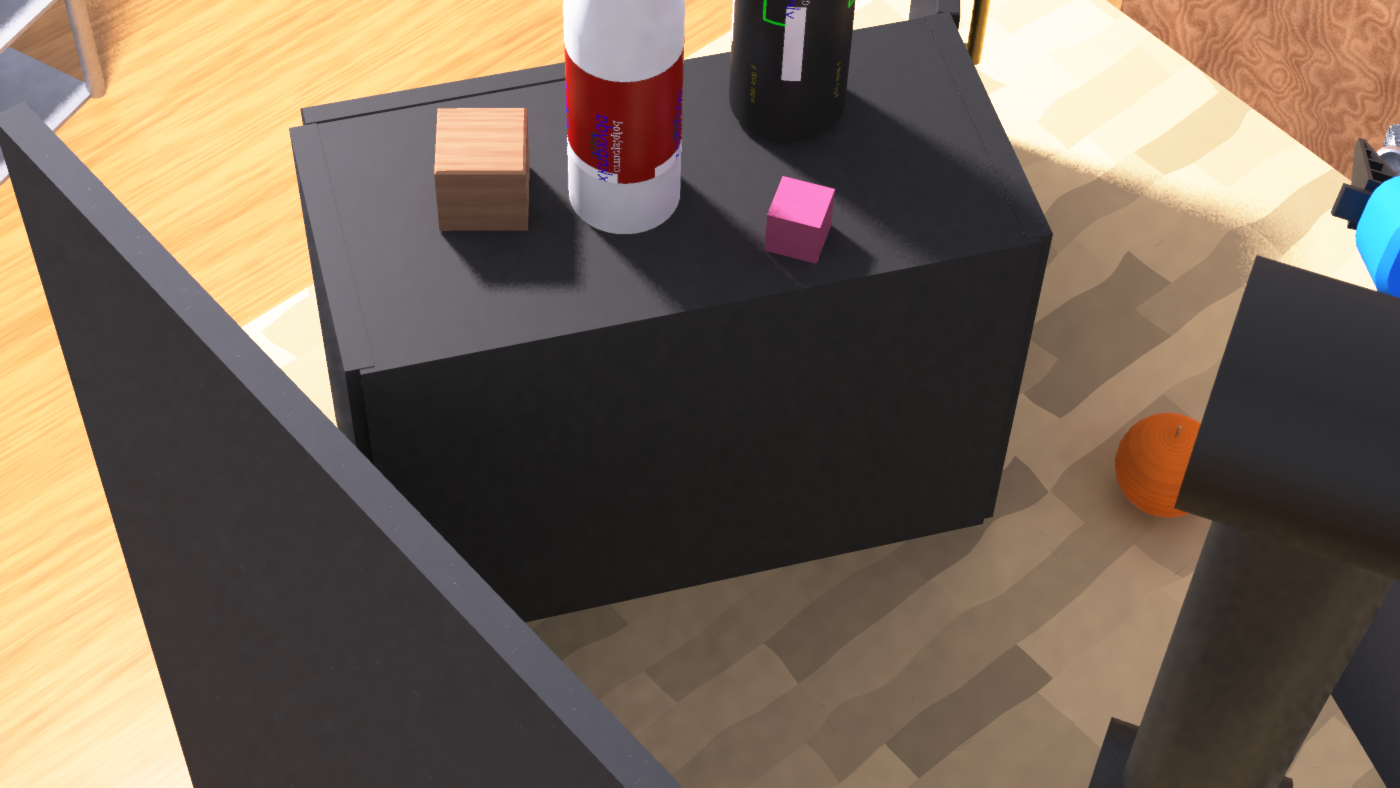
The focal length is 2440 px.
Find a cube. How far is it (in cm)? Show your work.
Pixel: (482, 169)
Endpoints: (482, 108), (482, 230)
Span in pixels = 230 − 108 = 122 px
Physical span ≈ 6.4 cm
Distance = focal length × physical span ÷ span in pixels = 2440 × 6.4 ÷ 122 = 128.0 cm
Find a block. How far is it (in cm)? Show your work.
Pixel: (799, 219)
Endpoints: (789, 256), (808, 183)
Span in pixels = √((808 − 789)² + (256 − 183)²) = 75 px
Physical span ≈ 4.0 cm
Distance = focal length × physical span ÷ span in pixels = 2440 × 4.0 ÷ 75 = 130.1 cm
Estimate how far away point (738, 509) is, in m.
1.428
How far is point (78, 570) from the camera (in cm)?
223.7
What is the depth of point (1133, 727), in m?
1.223
